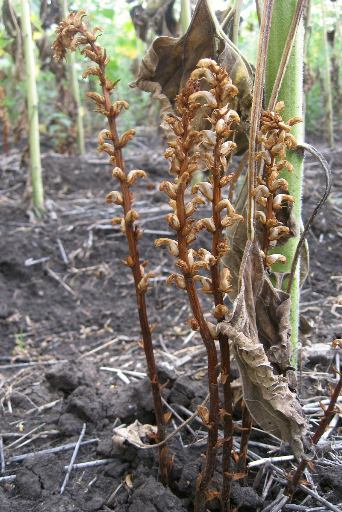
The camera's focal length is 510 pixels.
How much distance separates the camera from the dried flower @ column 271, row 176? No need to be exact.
Around 35 centimeters.

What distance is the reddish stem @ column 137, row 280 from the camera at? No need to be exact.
40 centimeters.

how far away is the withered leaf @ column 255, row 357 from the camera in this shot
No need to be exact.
Around 34 centimeters.

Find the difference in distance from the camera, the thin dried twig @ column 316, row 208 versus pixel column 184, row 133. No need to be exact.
The thin dried twig @ column 316, row 208 is farther by 6 centimeters.

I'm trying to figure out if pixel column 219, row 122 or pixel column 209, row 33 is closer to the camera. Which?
That's pixel column 219, row 122.

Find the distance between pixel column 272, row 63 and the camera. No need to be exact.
Looks like 42 centimeters.

